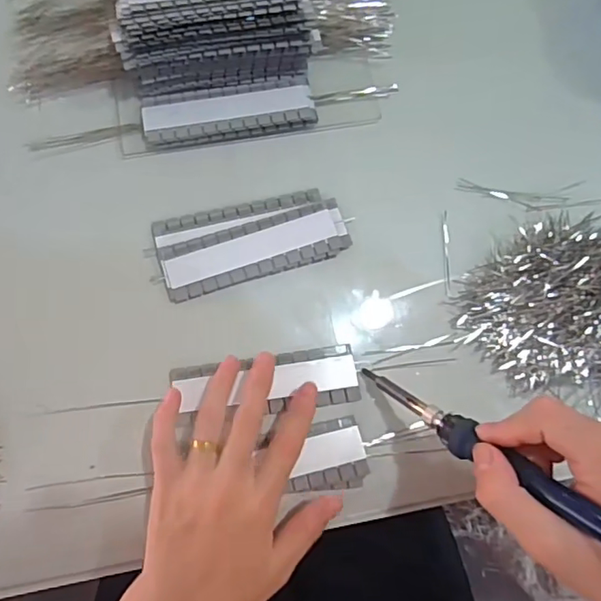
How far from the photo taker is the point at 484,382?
400mm

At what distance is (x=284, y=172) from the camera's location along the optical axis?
18.58 inches

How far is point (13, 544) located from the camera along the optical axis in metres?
0.34

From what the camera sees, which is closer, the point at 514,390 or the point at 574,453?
the point at 574,453

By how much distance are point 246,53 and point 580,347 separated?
318mm

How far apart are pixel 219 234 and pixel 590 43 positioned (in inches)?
13.38

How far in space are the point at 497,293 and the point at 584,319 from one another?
6.2 centimetres

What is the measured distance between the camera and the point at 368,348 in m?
0.39

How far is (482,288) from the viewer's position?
1.335 ft

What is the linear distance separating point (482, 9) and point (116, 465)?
473mm

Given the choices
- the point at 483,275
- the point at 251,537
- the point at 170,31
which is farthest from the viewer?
the point at 483,275

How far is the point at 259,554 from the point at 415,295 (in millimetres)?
203

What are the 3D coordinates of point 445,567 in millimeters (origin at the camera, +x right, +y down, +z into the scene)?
(131, 247, 533)

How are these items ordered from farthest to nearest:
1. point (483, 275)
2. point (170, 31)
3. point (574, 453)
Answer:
point (483, 275) > point (170, 31) > point (574, 453)

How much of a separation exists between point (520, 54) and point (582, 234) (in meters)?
0.16

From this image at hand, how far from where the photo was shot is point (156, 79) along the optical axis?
0.40 meters

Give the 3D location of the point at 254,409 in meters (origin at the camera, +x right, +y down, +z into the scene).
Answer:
(-0.029, 0.066, 0.336)

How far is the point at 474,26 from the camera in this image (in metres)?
0.48

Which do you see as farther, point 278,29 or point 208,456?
point 278,29

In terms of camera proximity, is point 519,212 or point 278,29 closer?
point 278,29

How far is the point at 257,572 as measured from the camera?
322 mm

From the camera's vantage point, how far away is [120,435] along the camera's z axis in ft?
1.20

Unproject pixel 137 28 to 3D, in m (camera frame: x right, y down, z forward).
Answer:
(-0.114, -0.189, 0.361)
